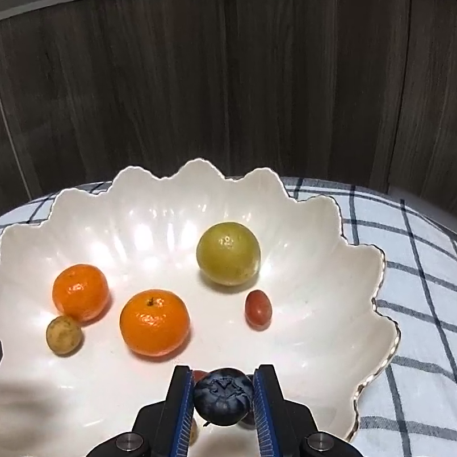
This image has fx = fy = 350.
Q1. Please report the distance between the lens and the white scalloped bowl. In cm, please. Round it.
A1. 20

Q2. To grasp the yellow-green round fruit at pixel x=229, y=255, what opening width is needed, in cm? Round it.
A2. 5

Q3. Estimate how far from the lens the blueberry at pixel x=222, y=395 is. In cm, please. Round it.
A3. 12

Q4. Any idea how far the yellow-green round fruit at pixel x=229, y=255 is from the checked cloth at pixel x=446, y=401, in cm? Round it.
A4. 18

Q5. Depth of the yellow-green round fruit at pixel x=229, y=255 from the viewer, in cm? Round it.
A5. 25

